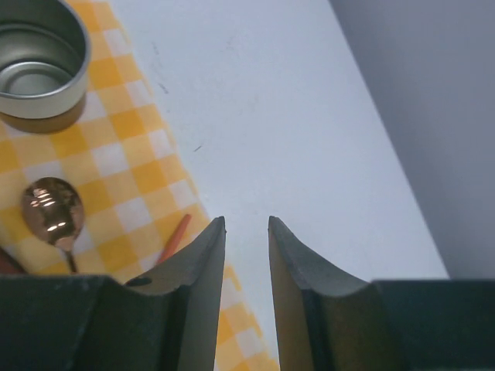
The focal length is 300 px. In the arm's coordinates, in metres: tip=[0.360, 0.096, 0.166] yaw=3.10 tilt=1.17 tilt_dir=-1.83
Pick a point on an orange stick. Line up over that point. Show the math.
Orange stick: at (172, 243)
Going straight down, the gripper lands at: (178, 241)
Error right in the picture ≈ -0.006 m
Error up in the picture ≈ -0.002 m
Picture right, in the arm's axes = (cos(yaw), sin(yaw)) = (cos(3.10), sin(3.10)) = (-0.999, 0.042)
Picture up, in the arm's axes = (-sin(yaw), cos(yaw)) = (-0.042, -0.999)
Move = error right * picture right + error up * picture up = -0.006 * (-0.999, 0.042) + (-0.002) * (-0.042, -0.999) = (0.006, 0.002) m
New position = tip + move = (0.360, 0.096) + (0.006, 0.002) = (0.366, 0.098) m
Length of the move = sqrt(0.006^2 + 0.002^2) = 0.006 m
Already lined up (within 0.02 m)? 0.006 < 0.02, so yes
